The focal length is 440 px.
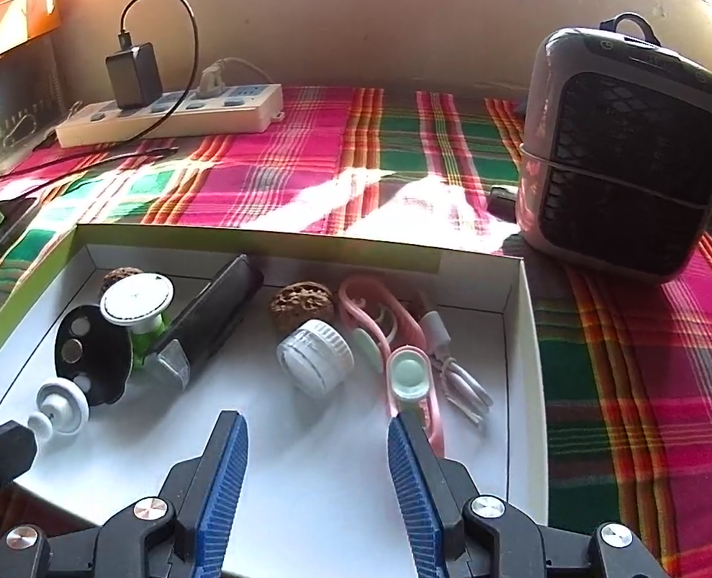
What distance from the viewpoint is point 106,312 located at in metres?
0.170

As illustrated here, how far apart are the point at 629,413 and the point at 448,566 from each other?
0.151 metres

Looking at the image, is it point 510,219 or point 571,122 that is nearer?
point 571,122

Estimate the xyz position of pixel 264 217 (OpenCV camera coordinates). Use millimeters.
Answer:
(-58, -46, 275)

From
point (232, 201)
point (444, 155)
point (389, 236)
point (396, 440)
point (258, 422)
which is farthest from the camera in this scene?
point (444, 155)

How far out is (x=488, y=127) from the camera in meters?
0.396

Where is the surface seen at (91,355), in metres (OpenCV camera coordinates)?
(-0.115, 0.028, 0.167)

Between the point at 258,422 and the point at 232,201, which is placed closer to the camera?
the point at 258,422

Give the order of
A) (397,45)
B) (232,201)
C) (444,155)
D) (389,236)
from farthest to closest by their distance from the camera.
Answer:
(397,45)
(444,155)
(232,201)
(389,236)

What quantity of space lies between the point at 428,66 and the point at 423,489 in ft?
1.630

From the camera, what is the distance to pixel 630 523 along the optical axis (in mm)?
133

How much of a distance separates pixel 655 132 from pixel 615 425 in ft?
0.455

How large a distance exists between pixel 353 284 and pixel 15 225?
27.3cm

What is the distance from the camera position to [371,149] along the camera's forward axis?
0.350 metres

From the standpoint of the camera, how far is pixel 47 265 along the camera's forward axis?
7.77 inches

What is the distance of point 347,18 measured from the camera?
0.446 metres

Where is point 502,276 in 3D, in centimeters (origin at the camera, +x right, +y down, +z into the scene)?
(6.8, -0.6, 19.6)

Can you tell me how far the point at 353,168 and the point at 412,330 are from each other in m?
0.178

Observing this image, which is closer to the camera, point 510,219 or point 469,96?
point 510,219

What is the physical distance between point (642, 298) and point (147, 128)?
1.445ft

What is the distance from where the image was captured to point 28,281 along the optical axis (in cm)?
18.4

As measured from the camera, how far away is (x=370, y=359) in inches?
7.28

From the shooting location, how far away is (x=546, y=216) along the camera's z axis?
8.83 inches
